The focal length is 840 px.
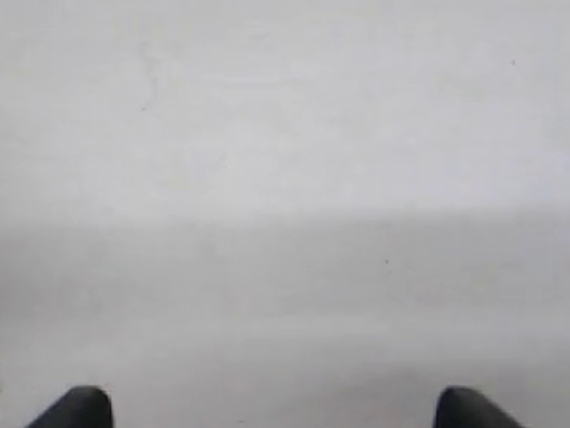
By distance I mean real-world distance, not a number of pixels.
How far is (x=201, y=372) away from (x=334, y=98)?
0.083m

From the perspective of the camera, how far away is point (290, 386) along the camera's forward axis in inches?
8.92

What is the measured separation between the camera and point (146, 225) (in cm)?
23.2

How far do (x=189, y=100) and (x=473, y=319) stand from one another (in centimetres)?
9.5

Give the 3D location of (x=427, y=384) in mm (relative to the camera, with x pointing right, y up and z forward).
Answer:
(37, -45, 221)

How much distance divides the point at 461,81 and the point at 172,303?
9.7cm

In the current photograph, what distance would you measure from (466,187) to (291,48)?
0.058 m

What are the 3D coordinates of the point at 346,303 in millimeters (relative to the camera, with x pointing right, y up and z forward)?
(16, -24, 224)

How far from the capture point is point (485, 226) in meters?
0.218

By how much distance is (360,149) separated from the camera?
22.3 cm

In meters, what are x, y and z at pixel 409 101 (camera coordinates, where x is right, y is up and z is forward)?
(0.032, 0.029, 0.220)

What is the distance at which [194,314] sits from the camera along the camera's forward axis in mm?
231

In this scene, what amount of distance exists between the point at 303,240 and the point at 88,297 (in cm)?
6.4

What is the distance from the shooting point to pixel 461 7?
218 mm

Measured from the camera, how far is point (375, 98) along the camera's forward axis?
0.727ft

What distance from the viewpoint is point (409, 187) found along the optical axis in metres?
0.221

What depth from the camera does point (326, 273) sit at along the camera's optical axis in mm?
224

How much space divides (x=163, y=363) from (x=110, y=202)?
0.047m
